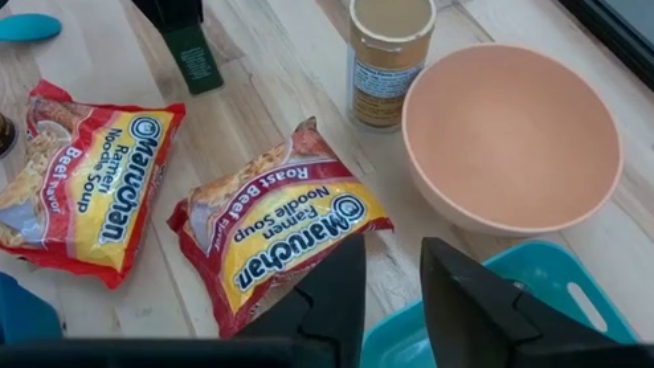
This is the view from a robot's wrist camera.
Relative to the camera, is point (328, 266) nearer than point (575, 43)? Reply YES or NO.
YES
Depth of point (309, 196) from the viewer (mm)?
288 millimetres
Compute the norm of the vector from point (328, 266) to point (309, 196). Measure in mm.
204 millimetres
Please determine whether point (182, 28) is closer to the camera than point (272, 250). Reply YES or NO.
NO
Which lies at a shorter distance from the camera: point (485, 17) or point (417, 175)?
point (417, 175)
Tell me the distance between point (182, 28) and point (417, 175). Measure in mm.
204 millimetres
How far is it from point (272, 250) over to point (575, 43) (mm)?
364 millimetres
